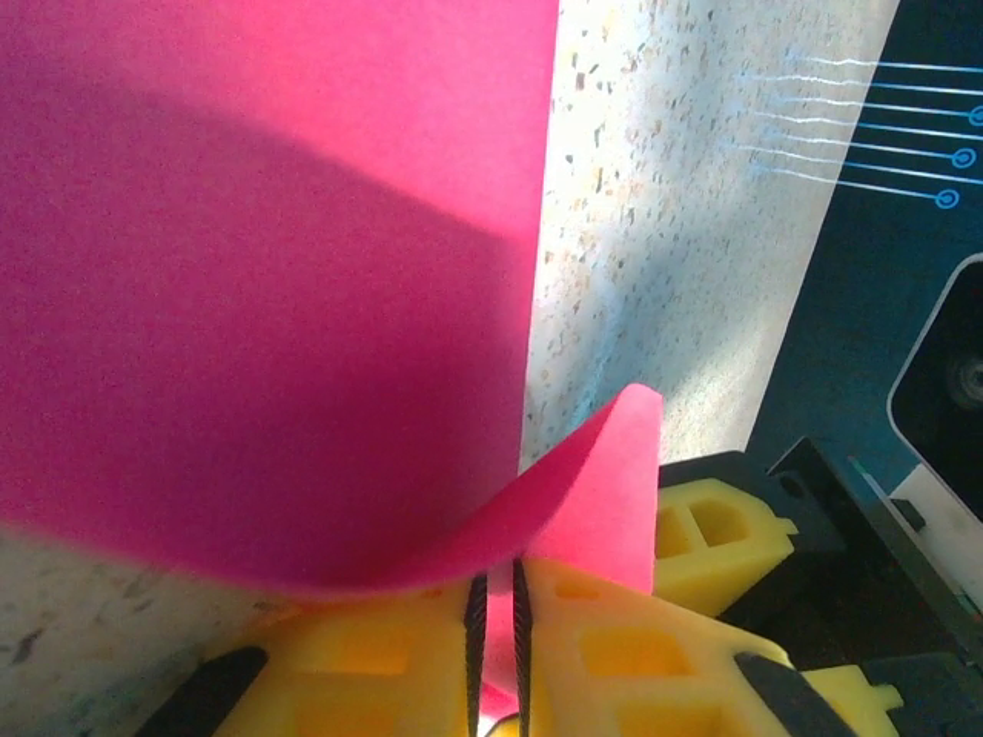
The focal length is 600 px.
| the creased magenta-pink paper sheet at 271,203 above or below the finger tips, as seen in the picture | Above. |
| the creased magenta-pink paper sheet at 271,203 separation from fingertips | 6.6 centimeters. |
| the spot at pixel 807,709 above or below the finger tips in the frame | Below. |
